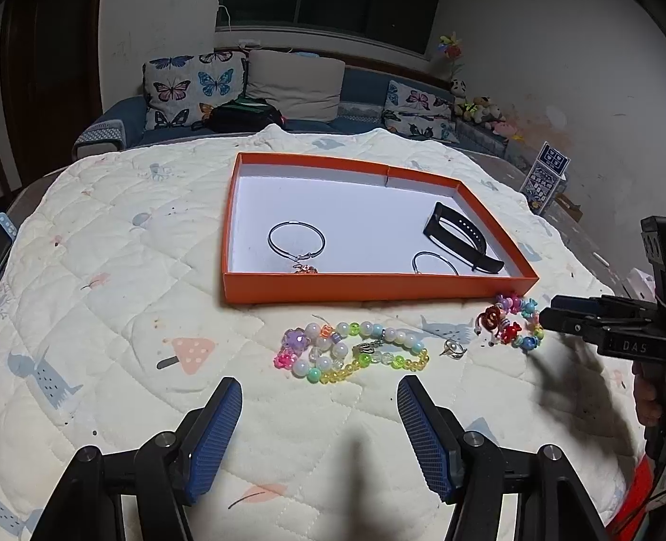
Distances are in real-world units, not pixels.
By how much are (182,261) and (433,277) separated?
195 mm

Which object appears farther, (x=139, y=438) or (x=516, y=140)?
(x=516, y=140)

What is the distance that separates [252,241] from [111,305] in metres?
0.127

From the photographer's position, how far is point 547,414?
6.63 inches

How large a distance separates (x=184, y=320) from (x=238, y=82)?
1761 millimetres

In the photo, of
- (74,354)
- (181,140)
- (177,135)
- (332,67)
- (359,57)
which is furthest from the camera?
(359,57)

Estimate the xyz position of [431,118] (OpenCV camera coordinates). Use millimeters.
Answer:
(738, -1148, 1886)

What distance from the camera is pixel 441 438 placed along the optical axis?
0.238 ft

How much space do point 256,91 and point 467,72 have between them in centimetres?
185.5

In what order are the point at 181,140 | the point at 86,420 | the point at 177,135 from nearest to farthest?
the point at 86,420
the point at 181,140
the point at 177,135

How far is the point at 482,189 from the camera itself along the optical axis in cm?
43.7

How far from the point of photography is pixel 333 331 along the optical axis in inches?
7.29

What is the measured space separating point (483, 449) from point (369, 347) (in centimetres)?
12.3

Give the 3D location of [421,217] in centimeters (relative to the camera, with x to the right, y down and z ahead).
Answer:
(10.3, -6.4, 32.7)

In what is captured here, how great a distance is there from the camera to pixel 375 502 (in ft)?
0.384

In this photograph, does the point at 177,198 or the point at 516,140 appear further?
the point at 516,140

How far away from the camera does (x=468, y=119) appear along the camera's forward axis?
194.7 cm

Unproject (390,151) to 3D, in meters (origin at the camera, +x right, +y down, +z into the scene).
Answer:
(0.099, -0.204, 0.463)

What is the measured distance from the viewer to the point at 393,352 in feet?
0.617

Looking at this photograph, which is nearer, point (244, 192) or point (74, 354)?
point (74, 354)

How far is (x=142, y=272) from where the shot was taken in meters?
0.196

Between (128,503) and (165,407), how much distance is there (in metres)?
0.064

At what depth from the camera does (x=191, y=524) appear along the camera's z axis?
90 millimetres
